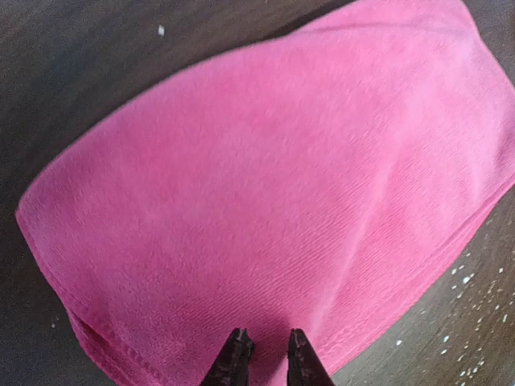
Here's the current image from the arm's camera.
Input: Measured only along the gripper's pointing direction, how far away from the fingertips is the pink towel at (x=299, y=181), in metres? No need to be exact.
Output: 0.04
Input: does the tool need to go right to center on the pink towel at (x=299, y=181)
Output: Yes
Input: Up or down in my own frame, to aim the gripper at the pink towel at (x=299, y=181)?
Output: up
